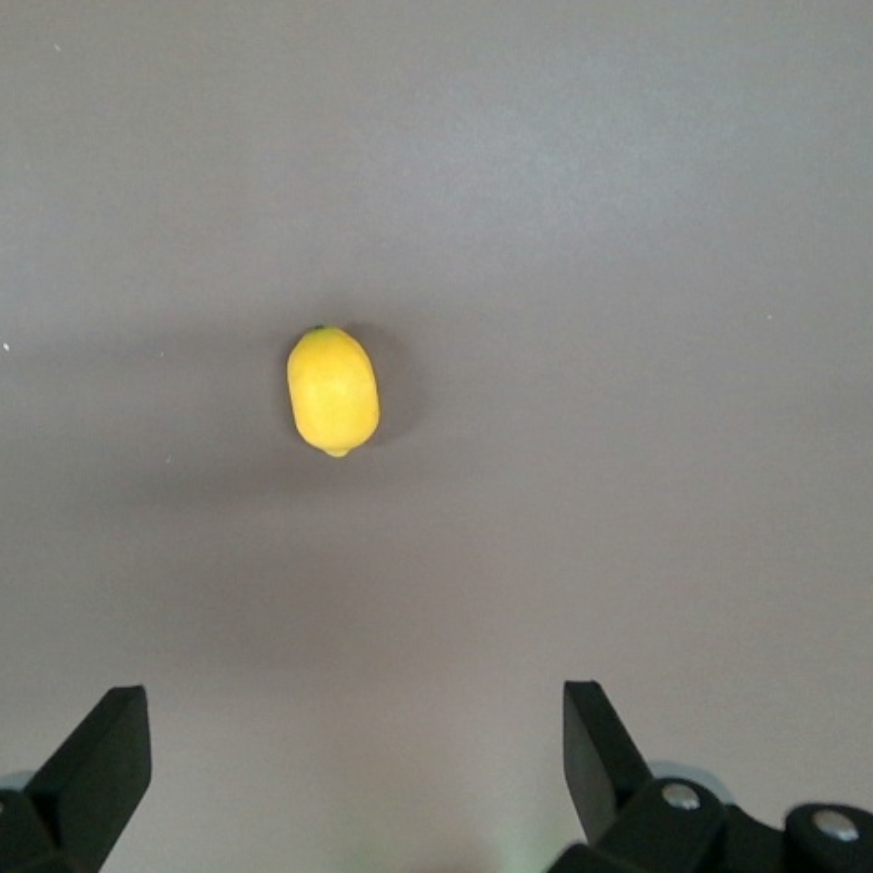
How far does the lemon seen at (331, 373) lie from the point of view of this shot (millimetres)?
The camera is 472 millimetres from the lemon seen at (331, 373).

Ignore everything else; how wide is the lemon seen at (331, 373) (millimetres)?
It's about 57 millimetres across.

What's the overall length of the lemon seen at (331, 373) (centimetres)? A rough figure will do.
I'd say 9 centimetres.

